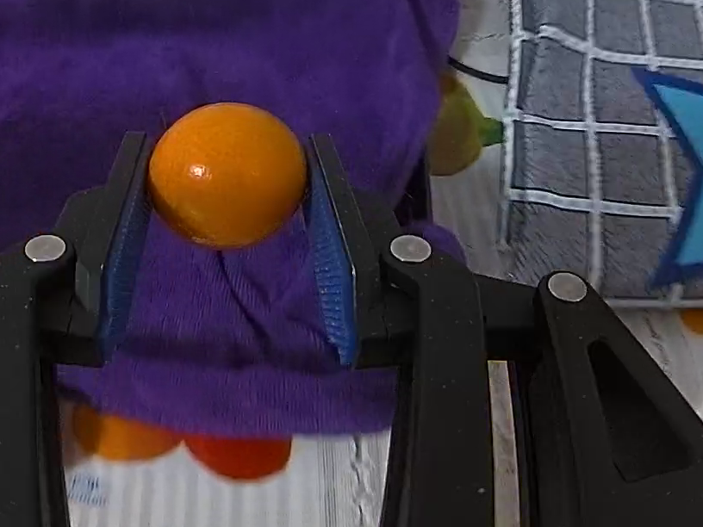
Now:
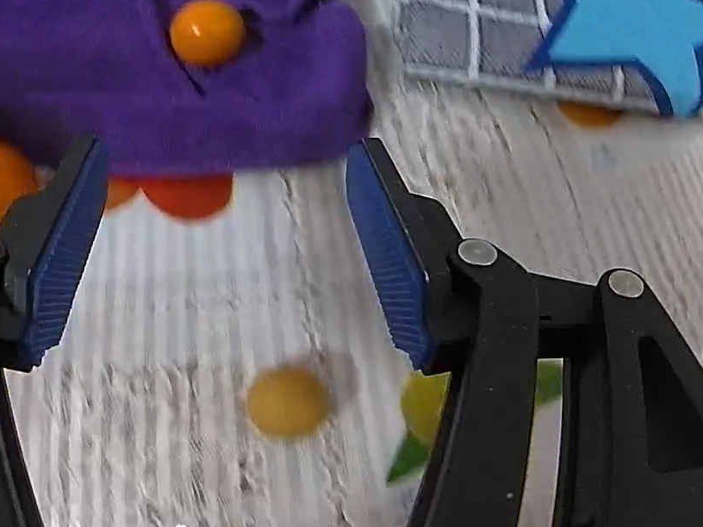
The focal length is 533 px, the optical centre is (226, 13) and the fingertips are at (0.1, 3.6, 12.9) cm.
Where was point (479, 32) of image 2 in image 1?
[602, 238]
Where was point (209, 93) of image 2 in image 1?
[268, 331]
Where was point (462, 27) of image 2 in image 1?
[582, 234]
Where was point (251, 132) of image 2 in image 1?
[318, 390]
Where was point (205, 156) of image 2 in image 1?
[262, 419]
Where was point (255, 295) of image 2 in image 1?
out of view
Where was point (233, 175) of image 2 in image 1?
[292, 438]
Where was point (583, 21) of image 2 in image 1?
out of view
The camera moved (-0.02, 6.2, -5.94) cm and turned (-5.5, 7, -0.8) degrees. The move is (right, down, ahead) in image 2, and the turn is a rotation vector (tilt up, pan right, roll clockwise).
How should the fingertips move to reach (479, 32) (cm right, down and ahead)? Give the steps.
Same point in image 1: (602, 238)
Lens distortion: too large to triangulate
Depth by eye: about 23.2 cm
Right of the camera: about 12.0 cm
Down from the camera: about 0.9 cm
From the fingertips = (right, down, depth) - fingertips = (12.0, 0.9, 23.2) - (0.1, 3.6, 12.9) = (11.9, -2.7, 10.3) cm
Between the fingers? no
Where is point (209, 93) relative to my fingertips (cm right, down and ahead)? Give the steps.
Same point in image 1: (268, 331)
Lens distortion: too large to triangulate
Depth by eye: about 23.8 cm
Right of the camera = (x - centre x) * depth / focal length = (209 - 226) * 23.8 / 533 = -0.8 cm
Down from the camera = (y - centre y) * depth / focal length = (93 - 13) * 23.8 / 533 = 3.6 cm
From the fingertips = (right, down, depth) - fingertips = (-0.8, 3.6, 23.8) - (0.1, 3.6, 12.9) = (-0.9, 0.0, 10.9) cm
Between the fingers? no
